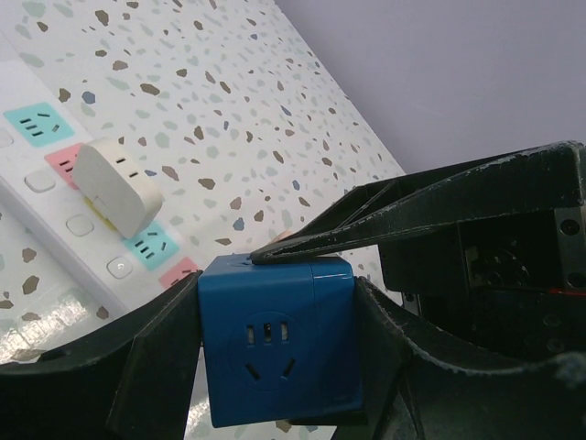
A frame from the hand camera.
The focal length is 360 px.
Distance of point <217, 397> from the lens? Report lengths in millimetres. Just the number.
126
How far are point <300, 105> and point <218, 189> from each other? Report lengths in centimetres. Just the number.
25.7
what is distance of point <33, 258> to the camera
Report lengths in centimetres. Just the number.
25.8
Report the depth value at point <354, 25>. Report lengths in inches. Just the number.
26.6
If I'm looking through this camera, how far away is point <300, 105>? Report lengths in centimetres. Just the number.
58.0
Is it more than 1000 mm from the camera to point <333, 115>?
no
